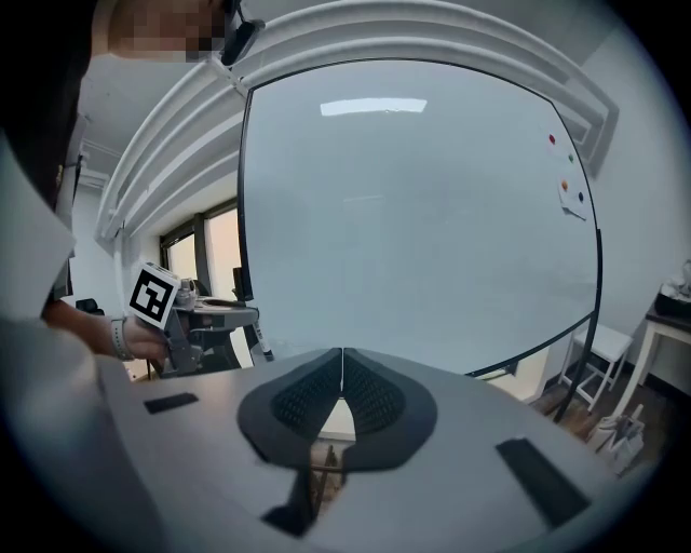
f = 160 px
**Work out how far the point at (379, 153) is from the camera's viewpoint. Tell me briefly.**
In camera coordinates, the point at (379, 153) has a depth of 29.1 cm.

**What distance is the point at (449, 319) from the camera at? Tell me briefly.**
Measured from the camera, the point at (449, 319) is 29.5 cm away.

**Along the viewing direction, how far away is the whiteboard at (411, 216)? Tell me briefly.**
The whiteboard at (411, 216) has a depth from the camera of 29.3 cm.

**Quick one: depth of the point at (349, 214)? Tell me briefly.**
In camera coordinates, the point at (349, 214) has a depth of 30.6 cm.

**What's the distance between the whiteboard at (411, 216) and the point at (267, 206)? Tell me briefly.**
Measured point to point, the whiteboard at (411, 216) and the point at (267, 206) are 30.2 cm apart.

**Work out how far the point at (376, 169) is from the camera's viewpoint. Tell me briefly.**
The point at (376, 169) is at a depth of 29.4 cm.

